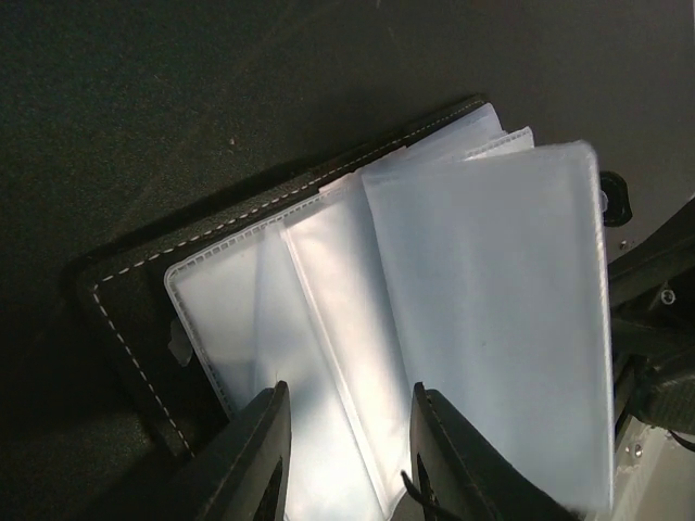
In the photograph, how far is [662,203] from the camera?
1.263ft

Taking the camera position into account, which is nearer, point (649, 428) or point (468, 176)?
point (468, 176)

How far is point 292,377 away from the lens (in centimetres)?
10.5

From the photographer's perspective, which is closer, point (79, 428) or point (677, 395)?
point (79, 428)

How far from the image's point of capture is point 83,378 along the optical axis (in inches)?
3.11

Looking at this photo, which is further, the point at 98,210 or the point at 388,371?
the point at 388,371

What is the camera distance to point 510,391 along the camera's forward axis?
0.365 feet

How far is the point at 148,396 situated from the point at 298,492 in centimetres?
4.7

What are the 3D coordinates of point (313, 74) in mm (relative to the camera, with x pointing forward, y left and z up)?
(114, 9, 51)

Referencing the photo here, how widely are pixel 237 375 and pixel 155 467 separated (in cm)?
2.4

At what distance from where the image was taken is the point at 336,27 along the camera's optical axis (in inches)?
4.70

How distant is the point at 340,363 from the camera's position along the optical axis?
0.378 ft

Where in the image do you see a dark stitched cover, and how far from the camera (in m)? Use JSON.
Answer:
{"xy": [130, 315], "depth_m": 0.084}

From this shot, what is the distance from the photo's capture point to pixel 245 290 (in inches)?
3.78

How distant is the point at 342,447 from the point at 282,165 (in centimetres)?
7.8

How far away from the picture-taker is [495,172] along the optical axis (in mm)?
96

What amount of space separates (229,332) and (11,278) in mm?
40

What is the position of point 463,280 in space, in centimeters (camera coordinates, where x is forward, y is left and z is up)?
(10.9, -2.9, -0.4)
